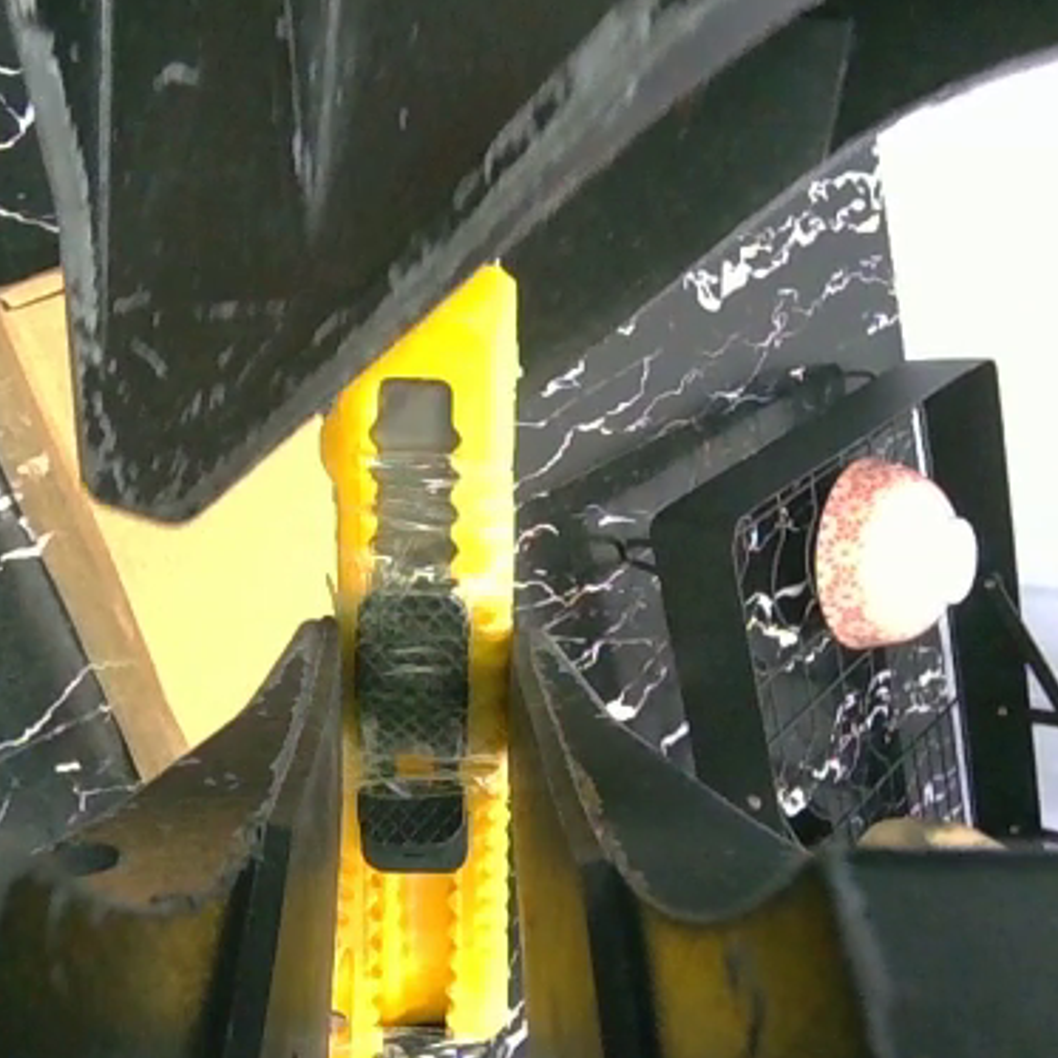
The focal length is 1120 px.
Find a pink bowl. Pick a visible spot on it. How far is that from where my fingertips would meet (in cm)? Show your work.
Where the fingertips would meet: at (426, 639), depth ≈ 14.9 cm
Pink bowl: at (892, 551), depth ≈ 62.8 cm
Forward = object depth - fingertip depth = 62.8 - 14.9 = 47.9 cm
Right of the fingertips ≈ 25.8 cm
Down from the fingertips ≈ 1.3 cm
Straight-line distance = √(forward² + right² + down²) = √(47.9² + 25.8² + 1.3²) = 54.4 cm
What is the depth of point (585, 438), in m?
0.550
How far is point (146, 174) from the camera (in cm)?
9.5
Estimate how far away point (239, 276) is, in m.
0.094
